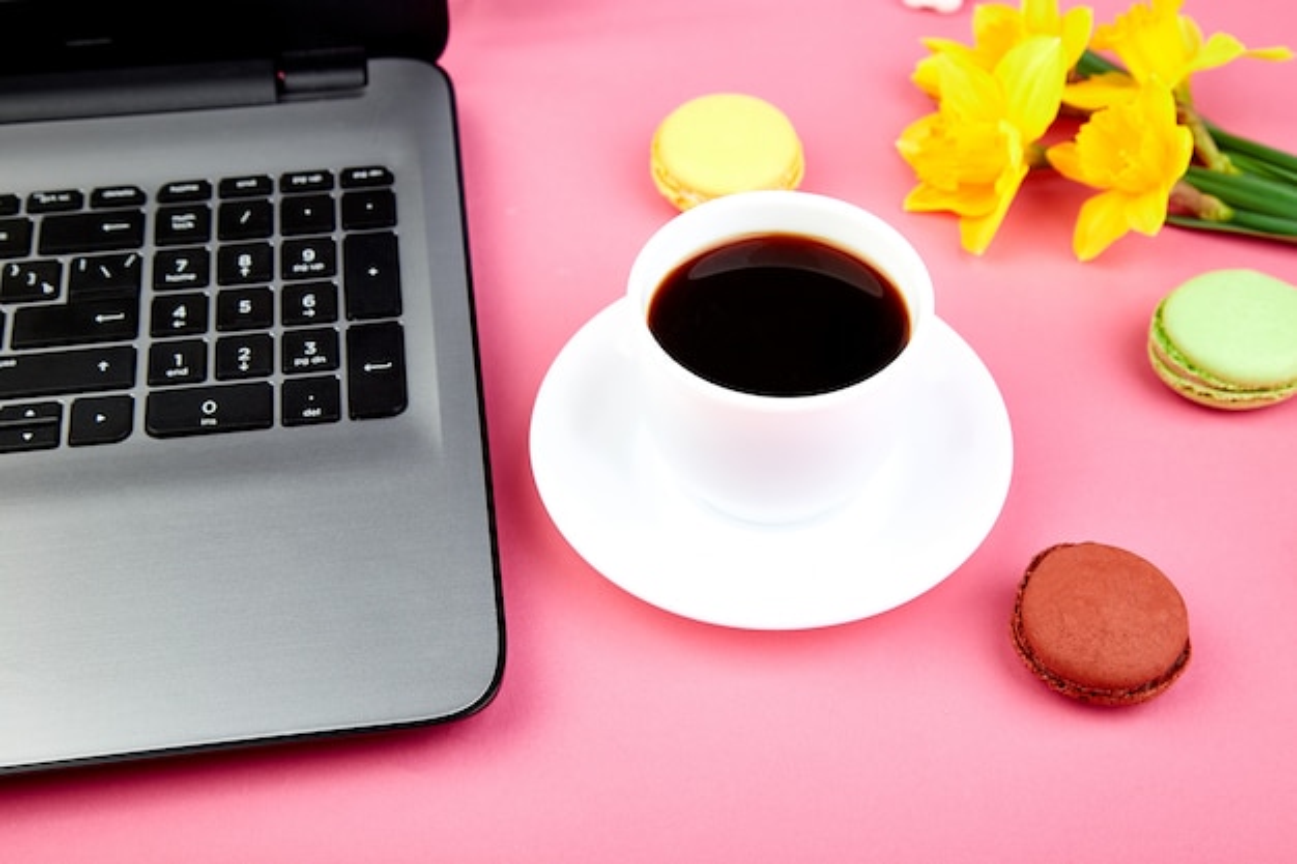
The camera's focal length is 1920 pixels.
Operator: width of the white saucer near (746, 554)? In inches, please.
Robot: 5.2
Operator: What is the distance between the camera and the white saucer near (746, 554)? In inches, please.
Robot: 21.2
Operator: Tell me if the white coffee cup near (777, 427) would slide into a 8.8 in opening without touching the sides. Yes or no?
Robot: Yes
